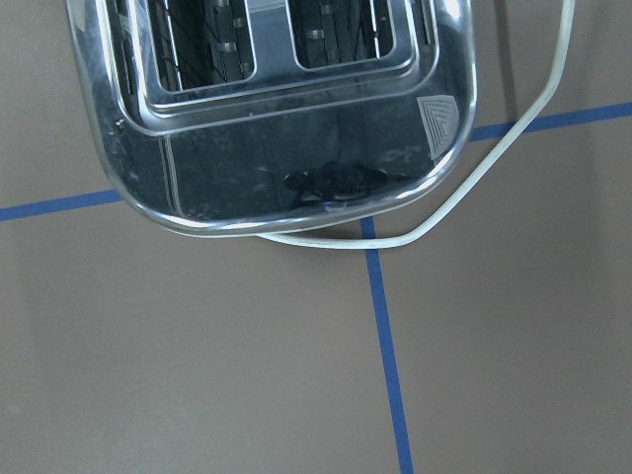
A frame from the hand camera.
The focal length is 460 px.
1. Which one's further back, the surface at (497, 346) or the surface at (297, 228)?
The surface at (497, 346)
2. Estimate how far from the lens the surface at (159, 39) is.
18.1 centimeters
3. For this image, determine the depth of the surface at (457, 450).
35.8 centimeters
4. Estimate the distance between the camera and the surface at (291, 26).
17.1 centimeters
5. Camera-to-surface at (436, 159) range?
17.2 centimeters
